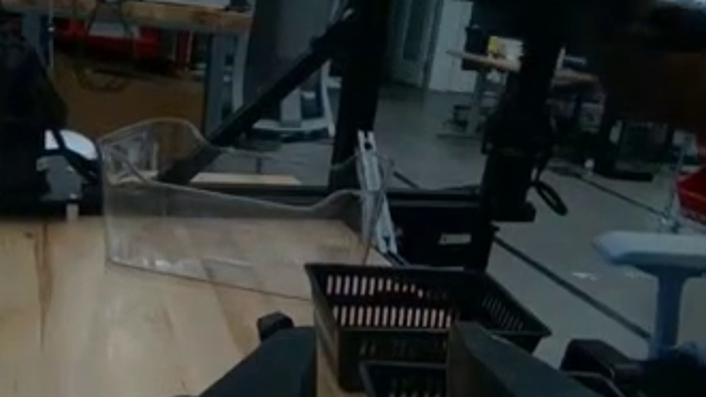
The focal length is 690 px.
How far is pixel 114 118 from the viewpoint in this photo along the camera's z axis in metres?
2.344

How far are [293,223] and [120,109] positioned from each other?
5.786 feet

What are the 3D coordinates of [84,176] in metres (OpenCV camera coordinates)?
(-0.290, -0.024, 0.737)

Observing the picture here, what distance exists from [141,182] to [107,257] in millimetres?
124

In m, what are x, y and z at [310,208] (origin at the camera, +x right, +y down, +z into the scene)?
(-0.048, 0.011, 0.760)

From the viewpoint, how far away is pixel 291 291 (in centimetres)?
60.3

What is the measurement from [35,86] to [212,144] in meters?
0.193

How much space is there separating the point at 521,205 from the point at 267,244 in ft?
1.139

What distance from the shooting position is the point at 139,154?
743 mm

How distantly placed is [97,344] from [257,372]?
433 millimetres

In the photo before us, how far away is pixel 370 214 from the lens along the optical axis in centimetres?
72.1

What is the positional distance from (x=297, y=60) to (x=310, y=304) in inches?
11.52

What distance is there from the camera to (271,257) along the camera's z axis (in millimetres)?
667

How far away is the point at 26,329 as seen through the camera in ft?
1.563

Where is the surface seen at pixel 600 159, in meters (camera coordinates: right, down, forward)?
(1.502, -0.236, 4.273)

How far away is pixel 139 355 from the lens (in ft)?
1.538

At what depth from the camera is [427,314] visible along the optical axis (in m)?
0.573

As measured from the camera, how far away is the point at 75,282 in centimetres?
55.7
